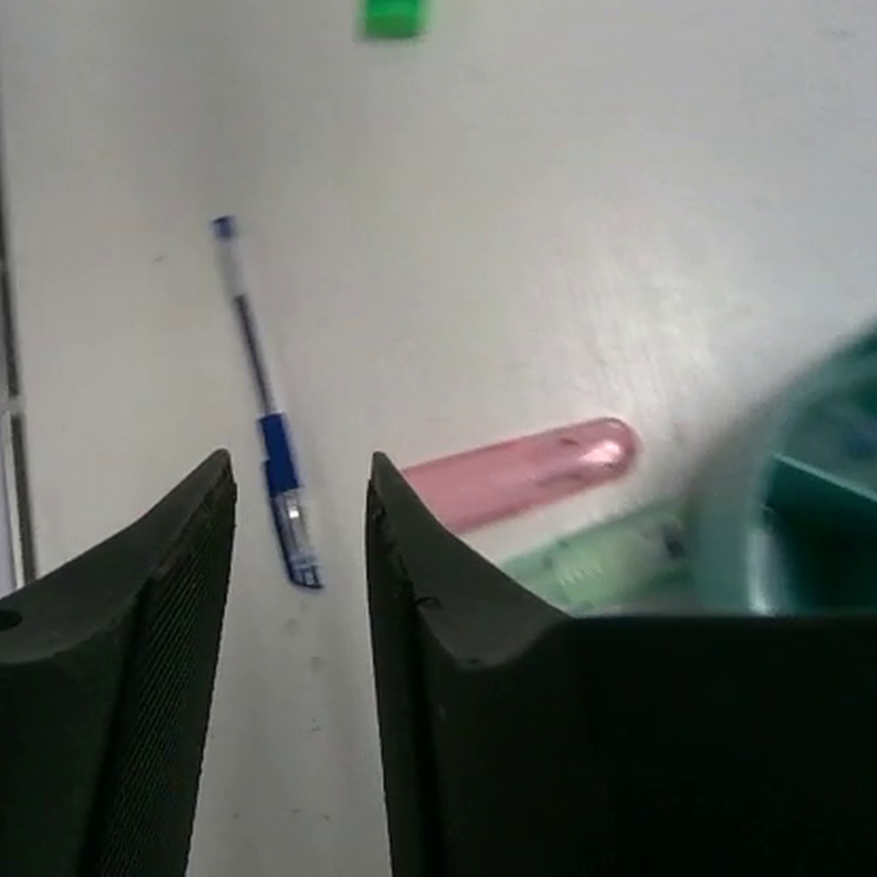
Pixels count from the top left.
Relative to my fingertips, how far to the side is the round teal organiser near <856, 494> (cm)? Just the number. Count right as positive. +12.5
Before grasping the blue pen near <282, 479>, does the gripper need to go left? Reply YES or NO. YES
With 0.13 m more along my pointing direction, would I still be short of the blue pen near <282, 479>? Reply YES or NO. NO
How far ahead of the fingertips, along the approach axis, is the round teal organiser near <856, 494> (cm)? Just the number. 1.7
